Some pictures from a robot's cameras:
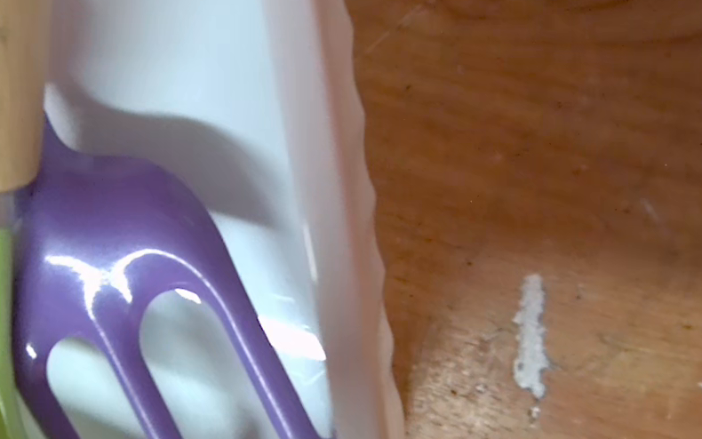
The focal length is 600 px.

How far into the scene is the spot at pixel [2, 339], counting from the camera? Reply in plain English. Along the camera's viewing axis, the spot at pixel [2, 339] is 0.125 metres out.
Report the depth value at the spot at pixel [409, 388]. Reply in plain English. The photo places the spot at pixel [409, 388] at a depth of 0.150 metres.
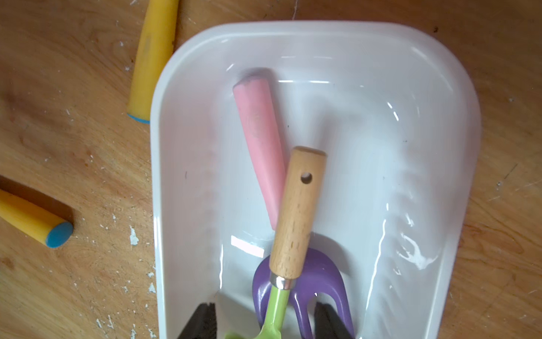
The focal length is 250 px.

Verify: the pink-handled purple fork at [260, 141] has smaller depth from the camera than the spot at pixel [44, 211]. yep
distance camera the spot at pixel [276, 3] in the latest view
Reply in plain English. The range from the camera to the spot at pixel [276, 3] in the latest view is 0.182 metres.
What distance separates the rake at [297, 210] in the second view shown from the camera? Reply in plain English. The rake at [297, 210] in the second view shown sits 0.153 metres from the camera.
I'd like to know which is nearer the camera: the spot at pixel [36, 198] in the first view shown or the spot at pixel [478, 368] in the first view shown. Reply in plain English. Checking the spot at pixel [36, 198] in the first view shown against the spot at pixel [478, 368] in the first view shown, the one with less depth is the spot at pixel [36, 198] in the first view shown.
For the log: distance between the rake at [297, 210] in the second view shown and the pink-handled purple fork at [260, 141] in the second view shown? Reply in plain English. distance from the rake at [297, 210] in the second view shown to the pink-handled purple fork at [260, 141] in the second view shown is roughly 0.051 metres
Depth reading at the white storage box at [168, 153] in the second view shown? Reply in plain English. The depth at the white storage box at [168, 153] in the second view shown is 0.158 metres.
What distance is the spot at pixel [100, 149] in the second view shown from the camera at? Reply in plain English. Along the camera's viewing axis, the spot at pixel [100, 149] in the second view shown is 0.232 metres out.
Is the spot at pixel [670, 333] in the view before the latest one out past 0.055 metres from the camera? yep
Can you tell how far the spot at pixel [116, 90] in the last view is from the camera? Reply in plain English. The spot at pixel [116, 90] in the last view sits 0.219 metres from the camera.
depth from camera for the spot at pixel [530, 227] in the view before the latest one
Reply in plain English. The range from the camera to the spot at pixel [530, 227] in the view before the latest one is 0.132 metres.
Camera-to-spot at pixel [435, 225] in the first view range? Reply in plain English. Measured from the camera, the spot at pixel [435, 225] in the first view is 0.136 metres away.
